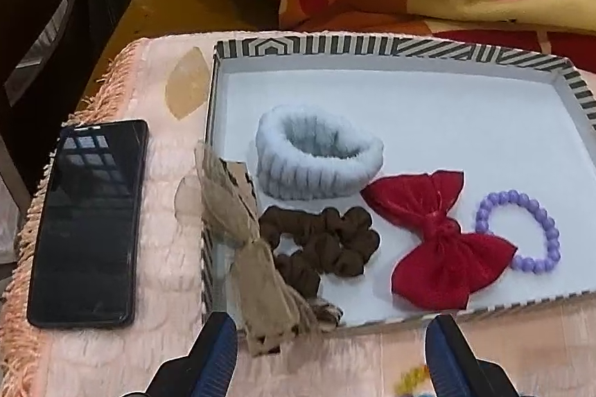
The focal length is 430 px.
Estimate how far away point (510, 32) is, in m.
0.377
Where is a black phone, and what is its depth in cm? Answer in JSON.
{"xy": [89, 219], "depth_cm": 25.3}
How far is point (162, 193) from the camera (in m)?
0.277
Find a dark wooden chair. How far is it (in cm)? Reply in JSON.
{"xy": [8, 46], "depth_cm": 27.9}
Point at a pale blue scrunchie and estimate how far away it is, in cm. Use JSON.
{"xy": [317, 158], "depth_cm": 24.5}
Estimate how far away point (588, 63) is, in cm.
38.3
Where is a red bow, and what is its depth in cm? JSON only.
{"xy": [439, 245], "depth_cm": 25.5}
